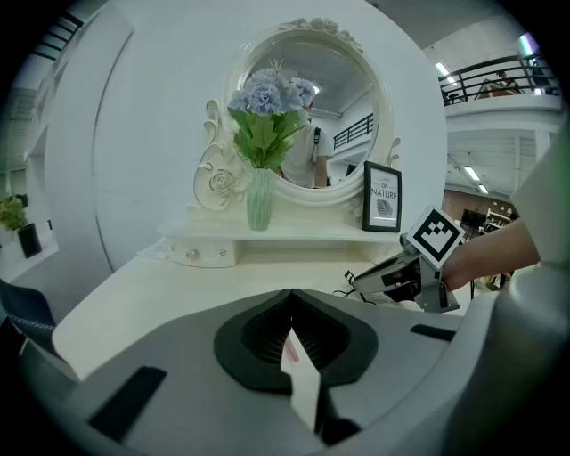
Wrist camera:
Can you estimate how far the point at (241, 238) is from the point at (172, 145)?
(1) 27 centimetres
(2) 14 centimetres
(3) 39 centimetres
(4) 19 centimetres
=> 3
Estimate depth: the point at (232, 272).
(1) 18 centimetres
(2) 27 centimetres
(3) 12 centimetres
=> 2
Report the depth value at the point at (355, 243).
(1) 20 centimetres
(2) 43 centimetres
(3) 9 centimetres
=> 2
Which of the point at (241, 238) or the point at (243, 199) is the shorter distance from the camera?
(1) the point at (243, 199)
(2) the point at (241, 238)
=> 2
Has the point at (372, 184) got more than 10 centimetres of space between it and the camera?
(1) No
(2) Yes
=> 2
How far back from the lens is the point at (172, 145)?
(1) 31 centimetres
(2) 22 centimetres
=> 1
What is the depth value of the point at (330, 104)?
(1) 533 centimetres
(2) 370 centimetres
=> 2
